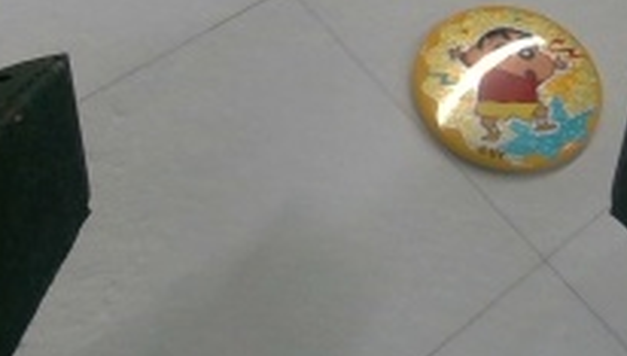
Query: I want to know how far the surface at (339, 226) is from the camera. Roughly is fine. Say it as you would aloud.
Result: Fourteen centimetres.
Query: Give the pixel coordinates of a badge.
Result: (506, 83)
